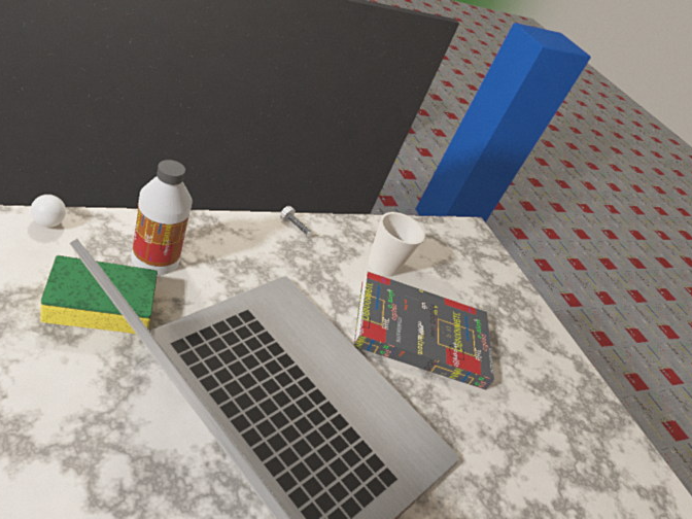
**What is the distance between the camera and the laptop at column 295, row 404? Use millimetres.**
653 mm

**is the book at column 424, row 331 closer than 600 mm to the camera
Answer yes or no.**
no

**Do you think the surface at column 207, row 339 or the bolt at column 293, row 219 is closer to the camera?**
the surface at column 207, row 339

**What's the range from the camera to the sponge at column 90, row 302? Use millimetres.**
628 mm

**Which is nearest the camera out of the surface at column 5, row 105 and the surface at column 403, row 468?**
the surface at column 403, row 468

**Based on this photo, what's the distance between the book at column 424, row 331 and the bolt at column 293, row 219? Use millimetres.**
255 mm

**How much distance separates the camera from the surface at column 223, row 157? Use millimetres.**
1191 mm

